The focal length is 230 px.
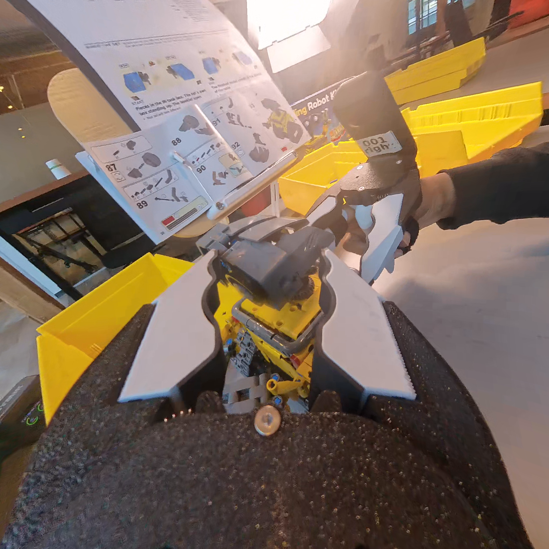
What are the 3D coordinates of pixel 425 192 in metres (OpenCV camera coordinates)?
(0.168, -0.091, 0.257)

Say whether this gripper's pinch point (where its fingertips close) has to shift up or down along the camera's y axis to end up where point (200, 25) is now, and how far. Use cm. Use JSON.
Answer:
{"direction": "up", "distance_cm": 39.9}

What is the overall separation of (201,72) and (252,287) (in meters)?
0.410

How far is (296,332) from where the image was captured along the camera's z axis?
0.516 ft

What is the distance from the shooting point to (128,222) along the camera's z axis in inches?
79.50

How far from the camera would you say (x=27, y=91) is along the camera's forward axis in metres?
2.695

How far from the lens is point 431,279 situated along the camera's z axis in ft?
0.990

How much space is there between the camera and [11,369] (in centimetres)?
193.7

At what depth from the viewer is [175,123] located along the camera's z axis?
31.8 centimetres

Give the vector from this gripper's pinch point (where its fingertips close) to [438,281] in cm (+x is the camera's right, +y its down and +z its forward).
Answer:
(21.1, 2.3, 14.4)

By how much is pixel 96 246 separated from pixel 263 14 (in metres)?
2.246

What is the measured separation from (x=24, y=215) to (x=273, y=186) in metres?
1.516

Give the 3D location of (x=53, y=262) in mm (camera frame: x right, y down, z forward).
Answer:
(-3184, -175, 3324)

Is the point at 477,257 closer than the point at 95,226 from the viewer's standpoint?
Yes

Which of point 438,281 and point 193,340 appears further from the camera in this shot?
point 438,281

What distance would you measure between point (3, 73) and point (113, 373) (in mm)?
4529

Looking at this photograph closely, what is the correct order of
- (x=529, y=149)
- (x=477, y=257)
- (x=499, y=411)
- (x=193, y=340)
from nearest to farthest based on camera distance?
(x=193, y=340) < (x=499, y=411) < (x=529, y=149) < (x=477, y=257)

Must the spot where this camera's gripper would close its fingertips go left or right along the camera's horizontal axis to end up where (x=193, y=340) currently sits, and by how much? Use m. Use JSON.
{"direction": "left", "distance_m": 0.027}

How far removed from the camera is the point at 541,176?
0.792 feet

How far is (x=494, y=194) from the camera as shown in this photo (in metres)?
0.257

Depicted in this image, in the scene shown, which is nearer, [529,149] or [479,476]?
[479,476]

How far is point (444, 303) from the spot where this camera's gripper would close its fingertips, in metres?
0.236

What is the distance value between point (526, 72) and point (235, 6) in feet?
2.826

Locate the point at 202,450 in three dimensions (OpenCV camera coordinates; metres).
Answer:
(-0.015, 0.036, 0.047)

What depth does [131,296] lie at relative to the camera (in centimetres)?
45.8

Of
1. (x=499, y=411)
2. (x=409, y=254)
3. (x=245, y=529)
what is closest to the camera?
(x=245, y=529)

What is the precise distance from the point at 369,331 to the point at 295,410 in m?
0.177
